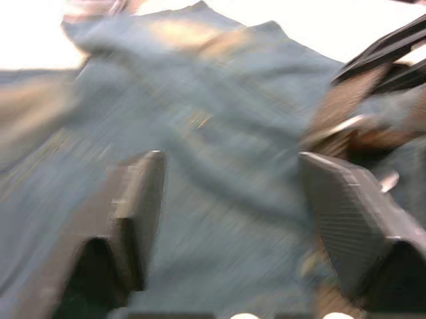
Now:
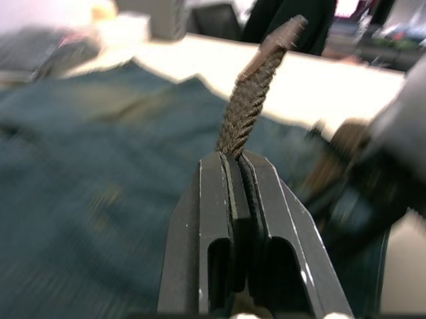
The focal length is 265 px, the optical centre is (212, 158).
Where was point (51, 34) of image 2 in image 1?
out of view
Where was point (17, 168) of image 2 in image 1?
[117, 86]
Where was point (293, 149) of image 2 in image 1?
hidden
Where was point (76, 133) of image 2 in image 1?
[163, 62]
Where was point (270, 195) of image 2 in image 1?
on the gripper
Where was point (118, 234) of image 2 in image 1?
[214, 150]
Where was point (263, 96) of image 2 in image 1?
moved
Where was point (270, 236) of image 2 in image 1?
on the gripper
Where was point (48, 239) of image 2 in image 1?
[152, 147]
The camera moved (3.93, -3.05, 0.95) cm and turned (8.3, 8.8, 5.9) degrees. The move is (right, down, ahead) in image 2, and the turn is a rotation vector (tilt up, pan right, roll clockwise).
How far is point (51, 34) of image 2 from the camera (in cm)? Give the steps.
In image 1: out of view, so can't triangulate
Depth: about 48.7 cm
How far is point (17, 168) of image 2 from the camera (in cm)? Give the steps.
In image 1: (117, 86)
Lens distortion: small
Without the rotation = (117, 86) rotated by (-8.3, -8.8, -5.9) degrees = (66, 135)
Parallax in x = 66 - 17 = 49 px
Pixels from centre = 66 - 212 = -146 px
Depth = (focal length * move right - pixels from centre * move ahead) / parallax = (265 * 3.93 - (-146) * 0.95) / 49 = (1041.45 - (-138.7)) / 49 = 1180.15 / 49 = 24.1 cm
